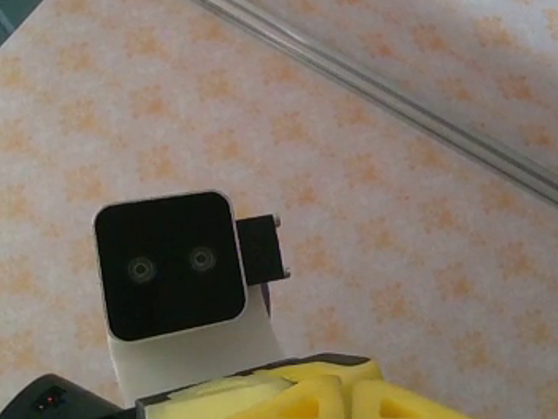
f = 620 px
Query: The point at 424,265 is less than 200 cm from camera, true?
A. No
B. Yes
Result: B. Yes
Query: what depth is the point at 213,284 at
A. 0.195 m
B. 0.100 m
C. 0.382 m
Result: A. 0.195 m
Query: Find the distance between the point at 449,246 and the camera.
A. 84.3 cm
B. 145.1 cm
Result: A. 84.3 cm
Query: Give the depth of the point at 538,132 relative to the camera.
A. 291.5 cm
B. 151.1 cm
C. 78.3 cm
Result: C. 78.3 cm
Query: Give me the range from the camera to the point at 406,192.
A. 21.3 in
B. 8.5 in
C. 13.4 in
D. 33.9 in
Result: D. 33.9 in
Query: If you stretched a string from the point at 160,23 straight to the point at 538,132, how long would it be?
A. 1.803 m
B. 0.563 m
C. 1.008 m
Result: B. 0.563 m
